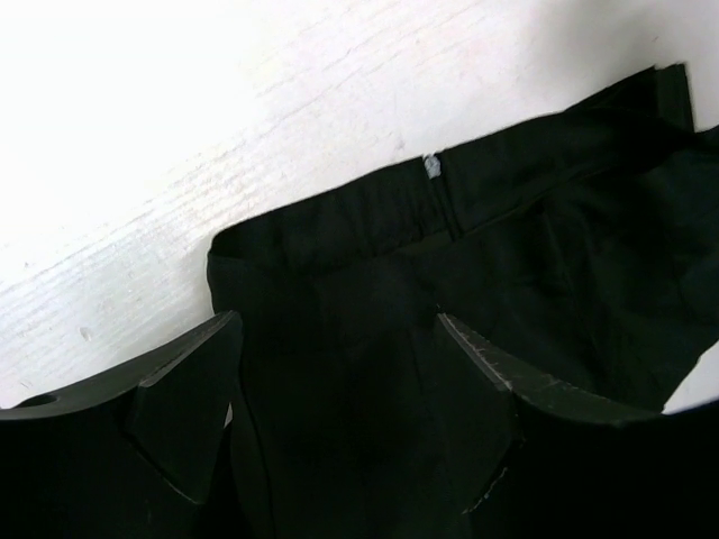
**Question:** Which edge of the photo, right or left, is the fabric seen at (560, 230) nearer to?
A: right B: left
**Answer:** A: right

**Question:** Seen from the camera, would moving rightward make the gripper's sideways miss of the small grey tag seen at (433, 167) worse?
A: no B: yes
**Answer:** A: no

